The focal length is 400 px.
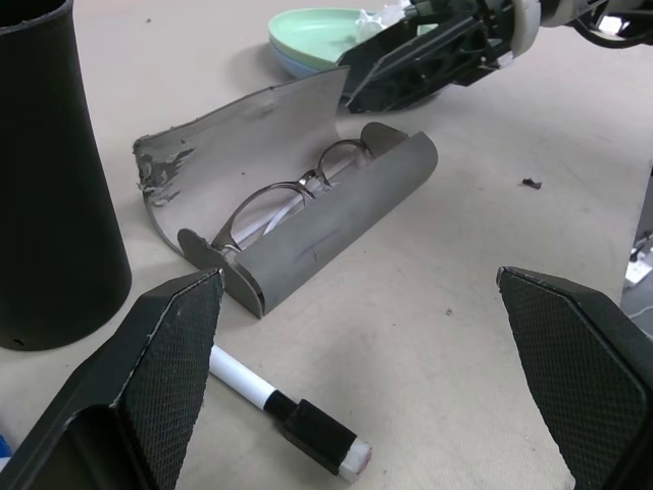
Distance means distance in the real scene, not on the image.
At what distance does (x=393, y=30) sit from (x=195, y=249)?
0.202 m

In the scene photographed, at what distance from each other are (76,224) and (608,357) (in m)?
0.153

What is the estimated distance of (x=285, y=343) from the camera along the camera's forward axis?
0.585 ft

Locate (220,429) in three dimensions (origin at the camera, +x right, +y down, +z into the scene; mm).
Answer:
(-39, 68, 150)

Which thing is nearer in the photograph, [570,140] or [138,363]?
[138,363]

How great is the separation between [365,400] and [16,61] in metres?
0.155

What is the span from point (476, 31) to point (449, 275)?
0.409 feet

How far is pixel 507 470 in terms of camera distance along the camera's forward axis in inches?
5.76

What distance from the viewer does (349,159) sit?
268 mm

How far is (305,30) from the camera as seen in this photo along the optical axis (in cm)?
44.0

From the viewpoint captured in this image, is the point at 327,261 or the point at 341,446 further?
the point at 327,261

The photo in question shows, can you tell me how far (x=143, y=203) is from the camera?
0.764 feet

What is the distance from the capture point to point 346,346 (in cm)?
17.9

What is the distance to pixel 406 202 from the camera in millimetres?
255

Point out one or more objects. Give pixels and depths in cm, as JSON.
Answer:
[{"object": "black-capped marker", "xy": [287, 405], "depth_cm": 14.4}]

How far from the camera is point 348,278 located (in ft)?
0.682

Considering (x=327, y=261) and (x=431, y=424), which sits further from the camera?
(x=327, y=261)

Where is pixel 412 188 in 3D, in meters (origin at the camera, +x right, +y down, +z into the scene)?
(0.054, -0.037, 0.256)
